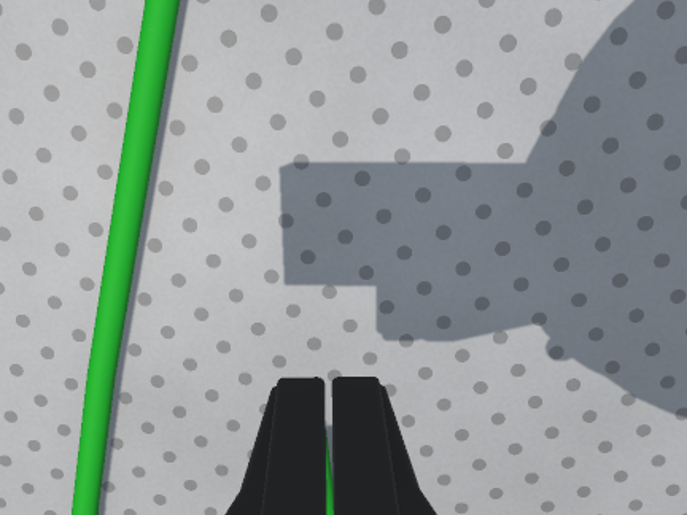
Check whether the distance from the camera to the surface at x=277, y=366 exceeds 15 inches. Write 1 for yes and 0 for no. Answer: 0
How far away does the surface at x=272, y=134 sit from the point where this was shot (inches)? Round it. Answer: About 6 inches.
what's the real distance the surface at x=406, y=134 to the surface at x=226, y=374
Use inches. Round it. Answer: About 2 inches.
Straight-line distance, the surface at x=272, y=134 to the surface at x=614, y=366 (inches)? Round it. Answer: About 3 inches.
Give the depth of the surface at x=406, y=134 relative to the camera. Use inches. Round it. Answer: About 5 inches.
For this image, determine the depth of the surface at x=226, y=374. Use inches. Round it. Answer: About 6 inches.
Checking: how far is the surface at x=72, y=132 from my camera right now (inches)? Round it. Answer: About 6 inches.
